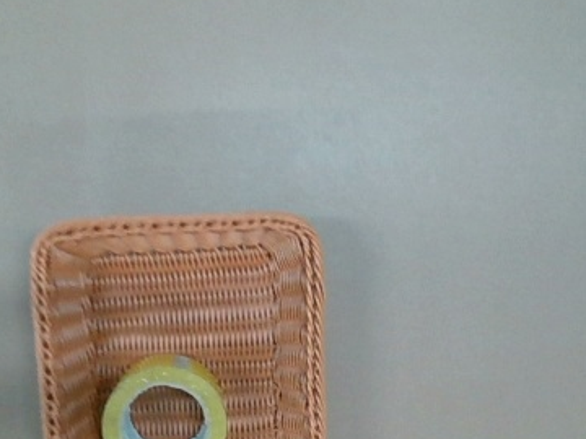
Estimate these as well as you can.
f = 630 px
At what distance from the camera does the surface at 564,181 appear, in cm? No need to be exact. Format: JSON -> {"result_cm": 62}
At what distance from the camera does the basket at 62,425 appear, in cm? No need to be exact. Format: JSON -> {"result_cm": 53}
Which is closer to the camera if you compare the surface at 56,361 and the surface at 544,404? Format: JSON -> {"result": "surface at 56,361"}
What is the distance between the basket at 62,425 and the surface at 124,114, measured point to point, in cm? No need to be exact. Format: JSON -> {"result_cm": 28}
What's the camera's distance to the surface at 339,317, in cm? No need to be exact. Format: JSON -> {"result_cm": 60}
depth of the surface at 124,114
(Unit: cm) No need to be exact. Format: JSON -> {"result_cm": 58}
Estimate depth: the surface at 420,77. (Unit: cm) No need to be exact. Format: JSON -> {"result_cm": 60}
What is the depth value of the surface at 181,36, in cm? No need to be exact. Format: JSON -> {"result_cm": 58}
